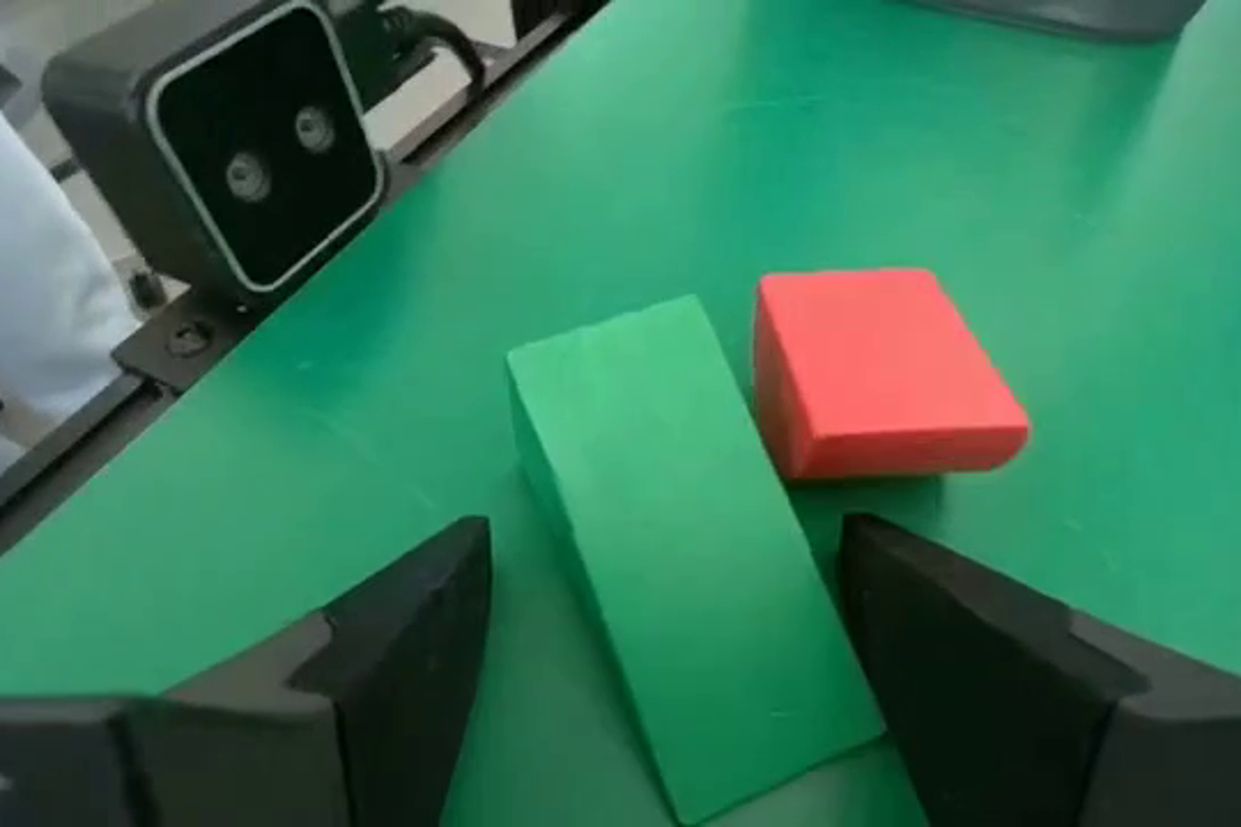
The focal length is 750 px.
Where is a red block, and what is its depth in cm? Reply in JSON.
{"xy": [879, 375], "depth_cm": 10.3}
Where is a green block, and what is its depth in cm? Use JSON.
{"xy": [683, 552], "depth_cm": 9.6}
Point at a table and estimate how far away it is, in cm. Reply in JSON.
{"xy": [1138, 274], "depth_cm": 14.9}
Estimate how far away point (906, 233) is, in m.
0.16
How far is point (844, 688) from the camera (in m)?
0.09
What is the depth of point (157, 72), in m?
0.12
